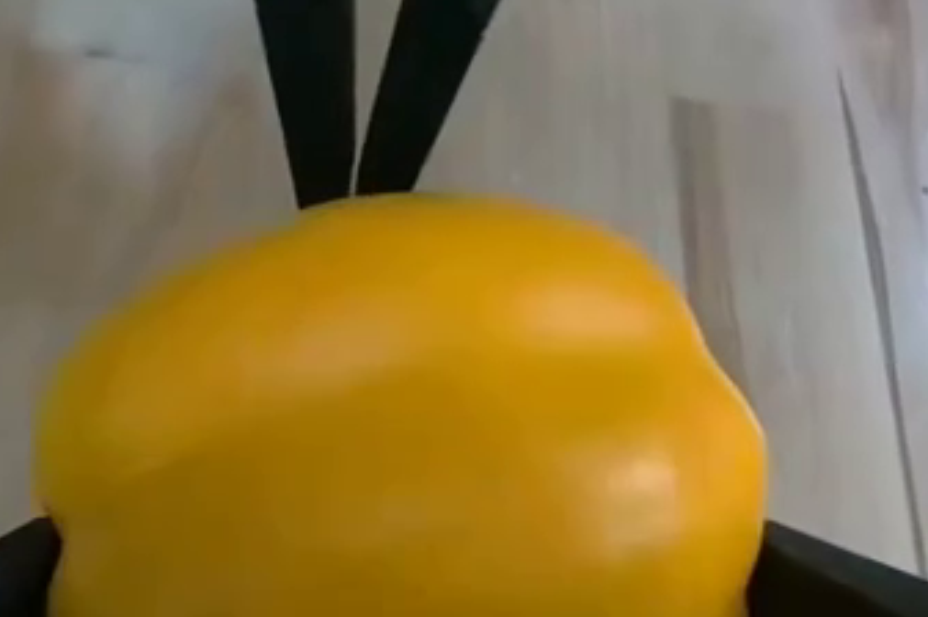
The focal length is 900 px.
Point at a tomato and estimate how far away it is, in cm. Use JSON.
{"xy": [403, 486], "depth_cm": 8.3}
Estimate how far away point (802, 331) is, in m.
0.180
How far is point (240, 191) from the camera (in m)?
0.166
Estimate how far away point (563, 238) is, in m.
0.100
